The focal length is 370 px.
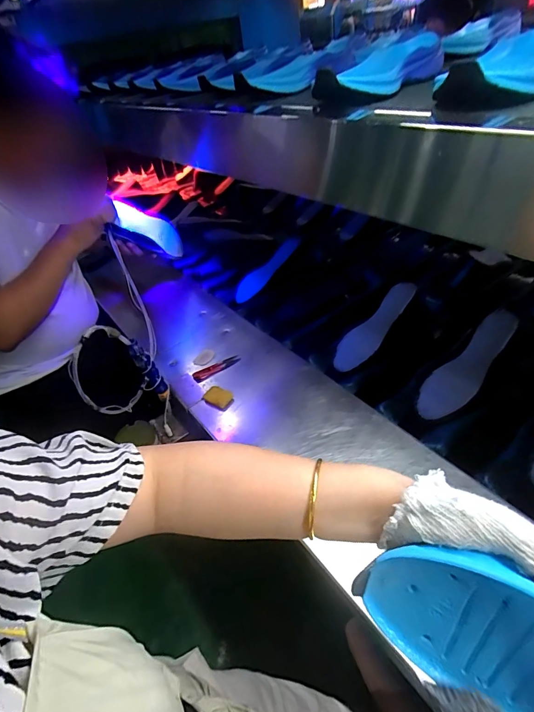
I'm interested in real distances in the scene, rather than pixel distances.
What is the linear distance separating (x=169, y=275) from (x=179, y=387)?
0.55 meters

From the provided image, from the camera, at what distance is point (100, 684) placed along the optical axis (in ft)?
0.59

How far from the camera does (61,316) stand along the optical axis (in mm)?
940

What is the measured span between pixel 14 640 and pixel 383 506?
8.78 inches

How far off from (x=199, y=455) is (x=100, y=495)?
79 mm

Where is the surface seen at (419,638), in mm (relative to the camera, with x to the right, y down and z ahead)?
(102, 189, 246)

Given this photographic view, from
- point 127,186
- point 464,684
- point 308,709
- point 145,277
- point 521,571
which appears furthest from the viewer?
point 127,186

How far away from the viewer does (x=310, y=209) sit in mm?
1313

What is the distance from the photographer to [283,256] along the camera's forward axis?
3.399ft

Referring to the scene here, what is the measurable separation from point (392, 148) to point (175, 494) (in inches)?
15.68

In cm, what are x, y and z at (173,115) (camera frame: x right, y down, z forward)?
(-18.1, -46.9, 72.1)

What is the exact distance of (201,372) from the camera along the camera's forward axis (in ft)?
2.48

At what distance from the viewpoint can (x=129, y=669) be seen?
0.20 meters

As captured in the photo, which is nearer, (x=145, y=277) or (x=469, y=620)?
(x=469, y=620)

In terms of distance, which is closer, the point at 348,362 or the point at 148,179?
the point at 348,362

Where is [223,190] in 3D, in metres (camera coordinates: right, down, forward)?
(-0.198, -0.750, 1.679)

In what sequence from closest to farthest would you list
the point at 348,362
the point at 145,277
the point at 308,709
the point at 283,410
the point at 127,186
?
the point at 308,709 < the point at 283,410 < the point at 348,362 < the point at 145,277 < the point at 127,186

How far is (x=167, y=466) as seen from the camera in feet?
0.96

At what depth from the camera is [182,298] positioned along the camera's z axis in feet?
3.19

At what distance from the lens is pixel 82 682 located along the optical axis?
176 mm

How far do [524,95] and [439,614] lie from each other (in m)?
0.47

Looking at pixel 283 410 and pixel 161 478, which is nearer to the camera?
pixel 161 478

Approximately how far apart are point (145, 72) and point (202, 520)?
1543 mm
